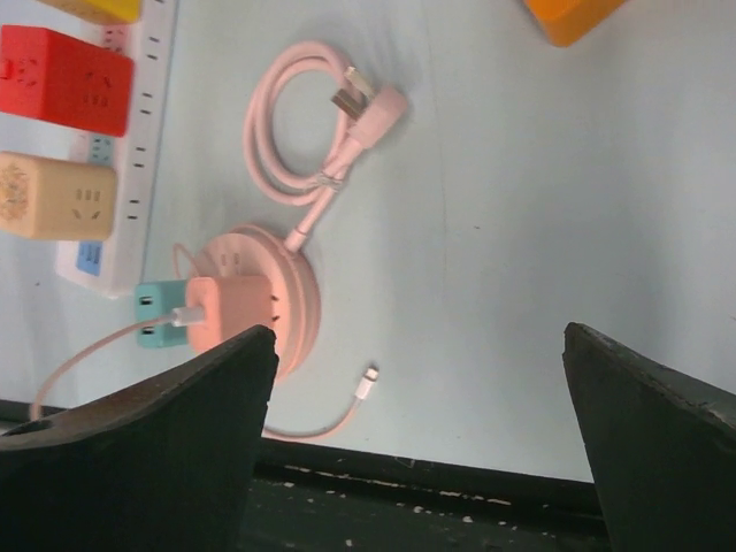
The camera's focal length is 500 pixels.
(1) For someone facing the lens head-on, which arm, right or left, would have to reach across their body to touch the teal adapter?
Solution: left
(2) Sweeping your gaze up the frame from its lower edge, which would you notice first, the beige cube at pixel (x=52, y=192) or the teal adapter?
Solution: the teal adapter
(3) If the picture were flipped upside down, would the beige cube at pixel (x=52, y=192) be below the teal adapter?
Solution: yes
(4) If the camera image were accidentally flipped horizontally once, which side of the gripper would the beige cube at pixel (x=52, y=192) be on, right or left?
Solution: right
